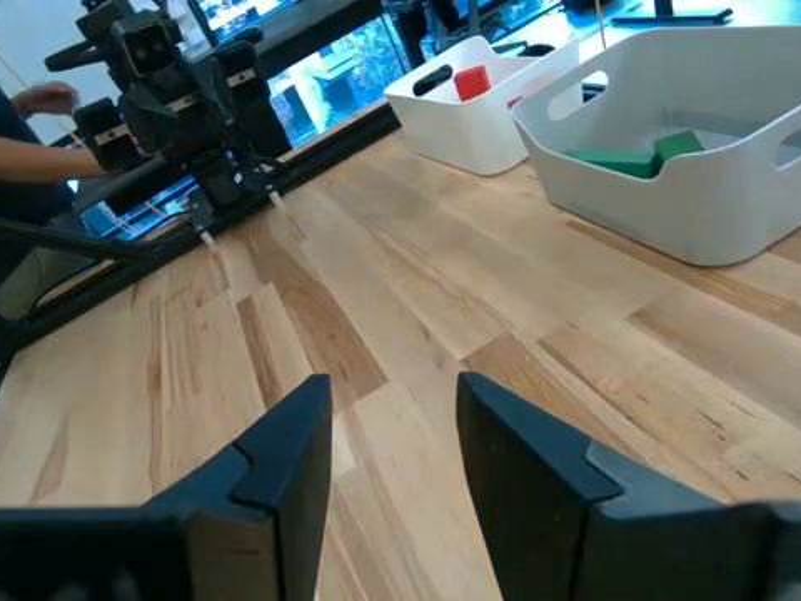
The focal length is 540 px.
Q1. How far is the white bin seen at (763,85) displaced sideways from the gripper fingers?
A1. Right 28 cm.

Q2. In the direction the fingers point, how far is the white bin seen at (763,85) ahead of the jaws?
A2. 31 cm.

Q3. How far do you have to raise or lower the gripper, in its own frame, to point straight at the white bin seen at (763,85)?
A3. Up 7 cm.

